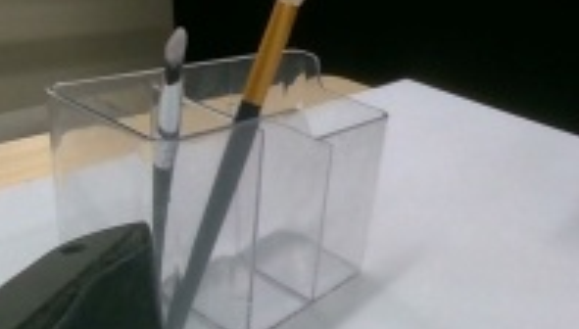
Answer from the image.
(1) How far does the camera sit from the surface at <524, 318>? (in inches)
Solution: 11.7in
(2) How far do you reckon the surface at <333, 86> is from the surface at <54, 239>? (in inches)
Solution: 15.7in
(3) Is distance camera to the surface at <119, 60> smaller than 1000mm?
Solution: no
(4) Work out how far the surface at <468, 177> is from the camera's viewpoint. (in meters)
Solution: 0.446m
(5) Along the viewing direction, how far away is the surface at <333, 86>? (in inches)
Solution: 26.6in
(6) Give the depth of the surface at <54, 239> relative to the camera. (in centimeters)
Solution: 32.9cm
